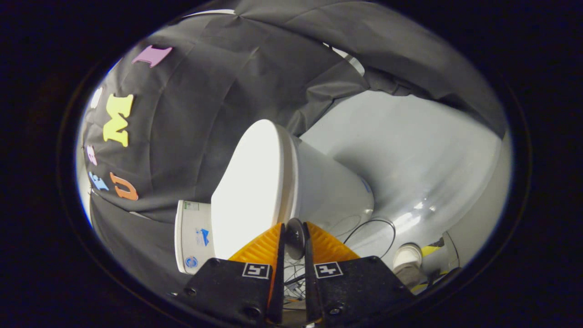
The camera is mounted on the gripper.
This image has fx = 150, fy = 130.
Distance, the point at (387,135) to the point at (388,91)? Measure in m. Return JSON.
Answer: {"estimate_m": 0.224}
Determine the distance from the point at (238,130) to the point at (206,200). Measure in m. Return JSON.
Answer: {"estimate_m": 0.774}
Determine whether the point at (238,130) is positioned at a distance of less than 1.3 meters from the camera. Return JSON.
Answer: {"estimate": true}
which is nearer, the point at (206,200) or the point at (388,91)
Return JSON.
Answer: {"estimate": "point at (388,91)"}
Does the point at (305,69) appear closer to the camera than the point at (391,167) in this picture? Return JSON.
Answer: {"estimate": false}
